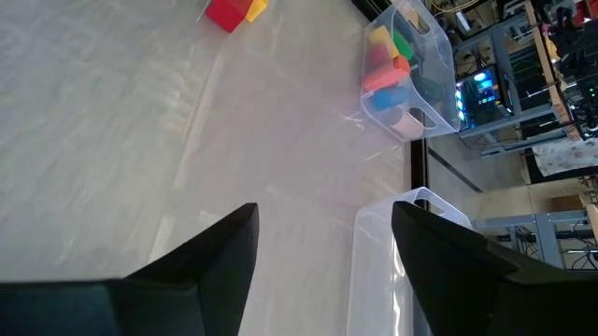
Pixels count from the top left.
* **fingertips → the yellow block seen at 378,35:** 42.4 centimeters
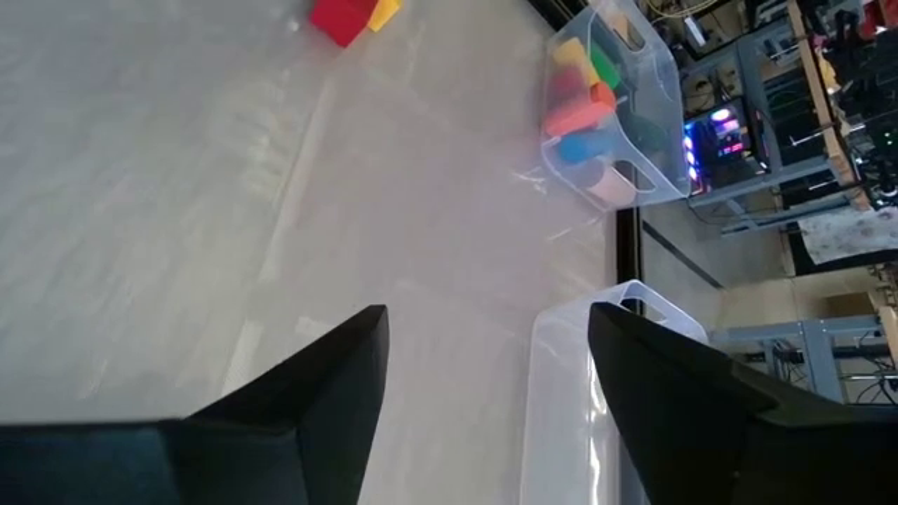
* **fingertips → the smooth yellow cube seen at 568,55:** 42.0 centimeters
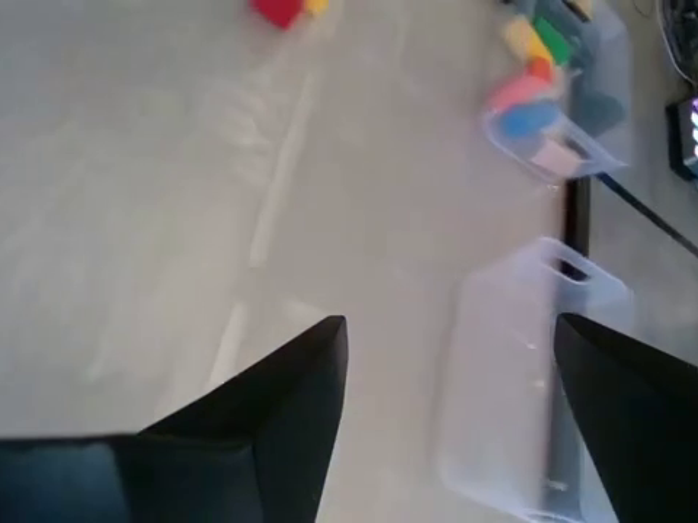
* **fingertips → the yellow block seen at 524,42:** 43.7 centimeters
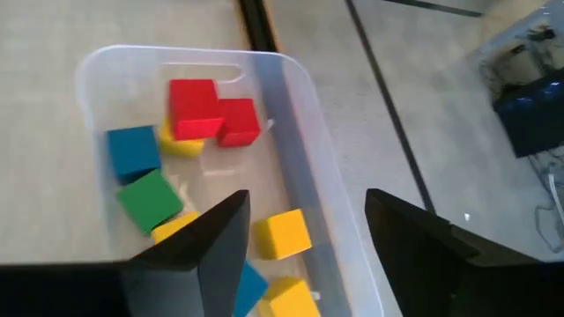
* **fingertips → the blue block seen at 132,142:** 13.3 centimeters
